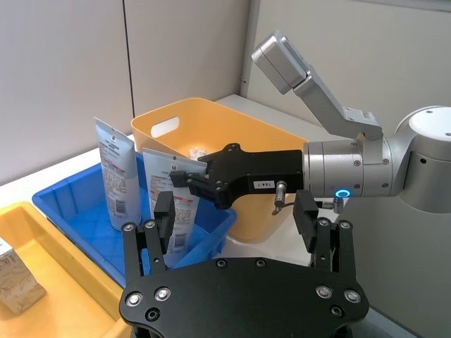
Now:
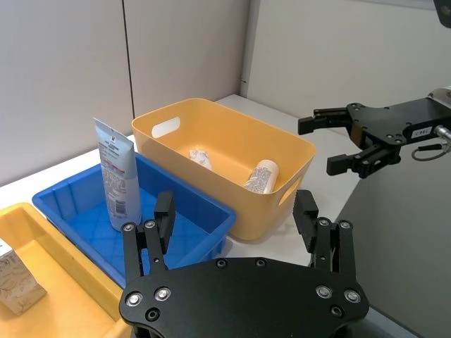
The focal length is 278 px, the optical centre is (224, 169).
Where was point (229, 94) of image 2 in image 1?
[229, 93]
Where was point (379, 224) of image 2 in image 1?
[379, 224]
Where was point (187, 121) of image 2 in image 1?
[186, 121]
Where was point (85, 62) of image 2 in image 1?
[85, 61]
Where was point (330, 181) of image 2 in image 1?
hidden
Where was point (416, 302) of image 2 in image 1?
[415, 302]
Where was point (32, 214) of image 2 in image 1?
[32, 213]
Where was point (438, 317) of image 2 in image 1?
[437, 317]
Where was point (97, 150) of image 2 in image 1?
[97, 149]
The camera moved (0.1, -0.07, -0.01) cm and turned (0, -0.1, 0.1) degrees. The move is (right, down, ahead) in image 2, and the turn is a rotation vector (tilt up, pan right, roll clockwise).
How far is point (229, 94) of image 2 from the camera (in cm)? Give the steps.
In image 1: (229, 93)
Lens distortion: small
Without the rotation = (229, 93) rotated by (0, 0.1, -0.1) degrees = (229, 93)
Shift in y = 93 - 94 = -1 px, too small to triangulate
Depth ~ 98.7 cm
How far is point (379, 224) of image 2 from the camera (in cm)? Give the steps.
In image 1: (379, 224)
Lens distortion: small
Without the rotation = (379, 224) rotated by (0, 0.1, -0.1) degrees = (380, 224)
Shift in x = 380 - 379 = 1 px, too small to triangulate
Depth ~ 91.2 cm
